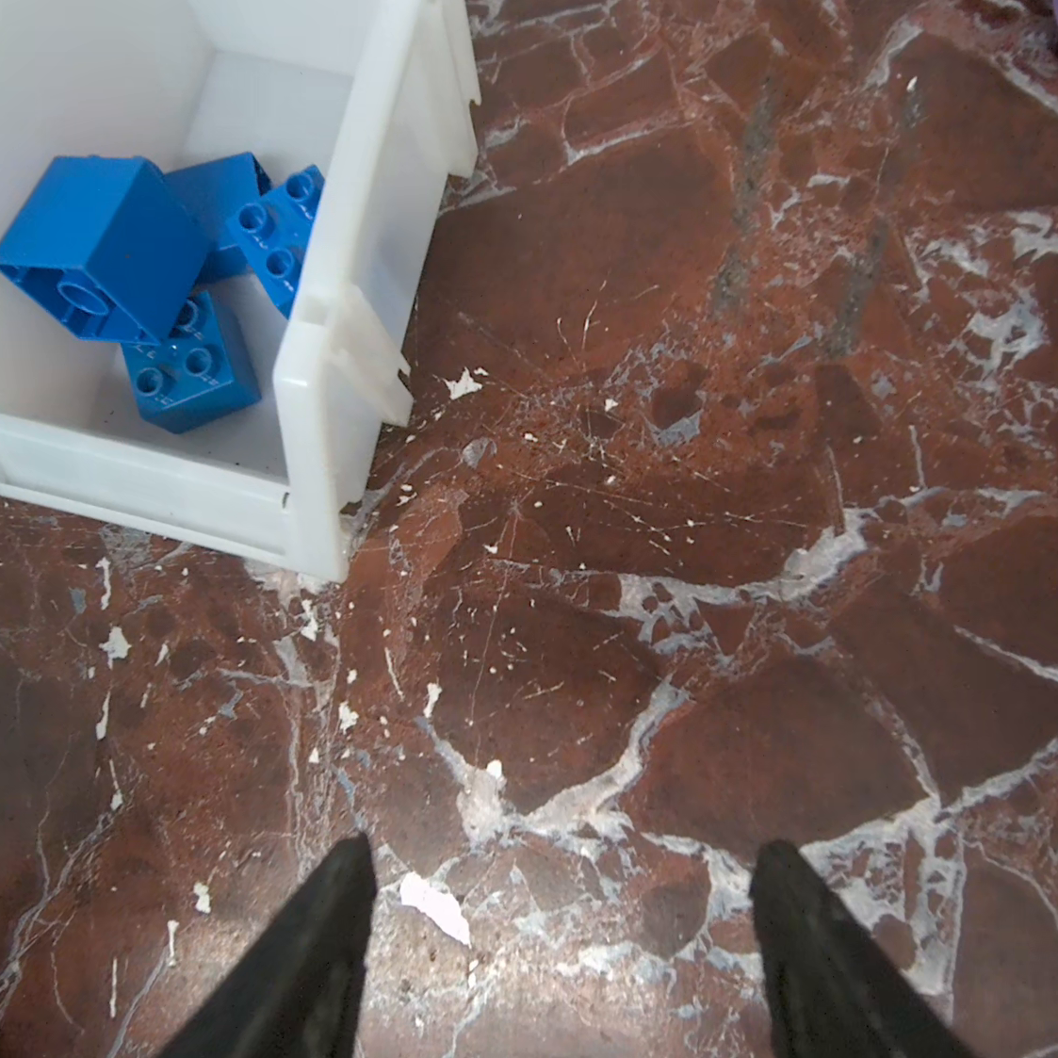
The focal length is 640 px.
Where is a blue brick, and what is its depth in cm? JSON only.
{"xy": [103, 248], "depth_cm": 17.4}
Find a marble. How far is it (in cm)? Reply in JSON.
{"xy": [851, 545], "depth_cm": 21.2}
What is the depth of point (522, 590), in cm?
21.3
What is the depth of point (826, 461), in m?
0.216
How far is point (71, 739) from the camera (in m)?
0.210
